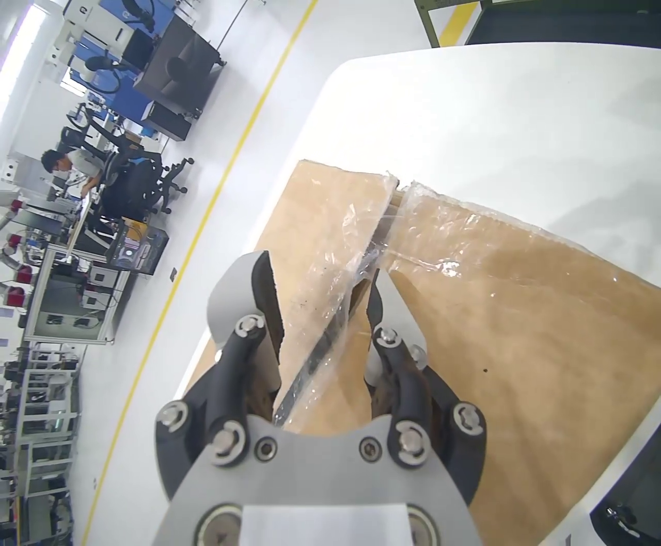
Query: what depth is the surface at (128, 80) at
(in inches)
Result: 115.5 inches.
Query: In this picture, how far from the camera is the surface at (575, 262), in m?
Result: 0.085 meters.
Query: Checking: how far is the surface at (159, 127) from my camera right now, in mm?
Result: 2857 millimeters.
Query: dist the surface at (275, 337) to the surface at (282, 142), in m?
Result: 1.815 meters.
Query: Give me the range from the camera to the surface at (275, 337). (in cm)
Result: 10.0 centimeters.
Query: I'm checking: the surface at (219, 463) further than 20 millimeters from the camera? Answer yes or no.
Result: Yes.
